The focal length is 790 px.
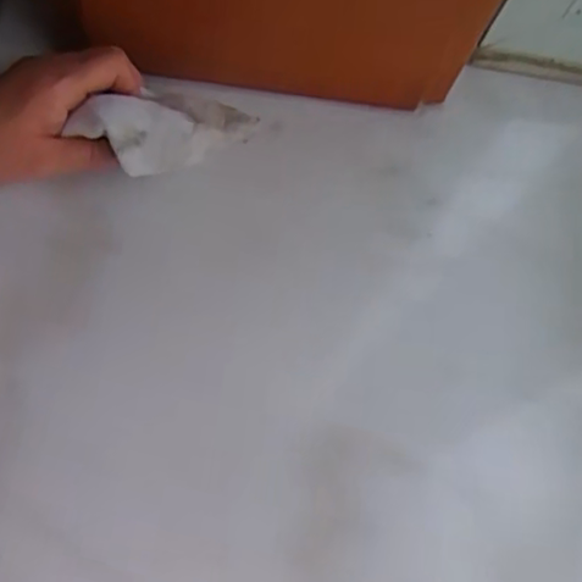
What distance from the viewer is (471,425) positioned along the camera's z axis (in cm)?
46.8

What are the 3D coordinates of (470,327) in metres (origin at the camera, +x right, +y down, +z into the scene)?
(0.104, 0.020, 0.491)

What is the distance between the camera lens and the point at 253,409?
1.496ft

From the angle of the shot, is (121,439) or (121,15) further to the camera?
(121,15)

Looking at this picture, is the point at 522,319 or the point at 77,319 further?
the point at 522,319

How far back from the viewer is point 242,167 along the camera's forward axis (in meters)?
0.480

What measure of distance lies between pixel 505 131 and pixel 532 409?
0.653 ft

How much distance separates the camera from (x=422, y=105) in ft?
1.806

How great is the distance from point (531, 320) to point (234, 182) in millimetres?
195

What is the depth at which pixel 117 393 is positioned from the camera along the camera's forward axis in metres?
0.444

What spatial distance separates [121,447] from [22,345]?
0.263 ft

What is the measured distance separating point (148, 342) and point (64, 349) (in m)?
0.049

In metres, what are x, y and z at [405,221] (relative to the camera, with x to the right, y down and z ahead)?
(0.071, -0.045, 0.512)

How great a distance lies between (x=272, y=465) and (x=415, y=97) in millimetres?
268

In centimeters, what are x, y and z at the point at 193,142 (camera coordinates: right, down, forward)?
(-5.8, -8.9, 46.0)

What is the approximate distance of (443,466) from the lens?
1.499 feet

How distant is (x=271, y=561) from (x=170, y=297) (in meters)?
0.154

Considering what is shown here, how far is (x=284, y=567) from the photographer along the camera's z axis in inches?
16.87

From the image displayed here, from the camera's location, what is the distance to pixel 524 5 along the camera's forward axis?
52.7 cm

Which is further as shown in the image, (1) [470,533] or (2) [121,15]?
(2) [121,15]

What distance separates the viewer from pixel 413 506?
1.467 ft
